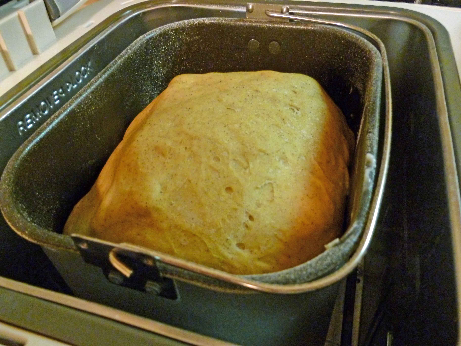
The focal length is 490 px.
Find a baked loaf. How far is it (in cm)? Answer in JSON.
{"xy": [227, 172], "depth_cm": 23.3}
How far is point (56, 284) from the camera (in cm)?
27.6
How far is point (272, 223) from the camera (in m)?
0.22
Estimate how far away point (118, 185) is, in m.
0.24
